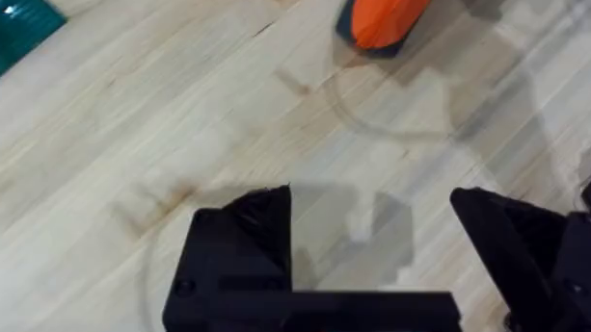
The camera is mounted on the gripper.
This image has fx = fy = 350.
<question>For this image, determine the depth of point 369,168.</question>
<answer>38.3 cm</answer>
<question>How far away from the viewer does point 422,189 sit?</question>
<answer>38.6 cm</answer>
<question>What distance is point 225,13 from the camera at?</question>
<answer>39.4 cm</answer>
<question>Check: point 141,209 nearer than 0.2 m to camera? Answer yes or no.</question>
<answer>no</answer>
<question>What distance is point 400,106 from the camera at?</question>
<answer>39.8 cm</answer>
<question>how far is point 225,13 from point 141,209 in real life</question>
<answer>23.1 cm</answer>
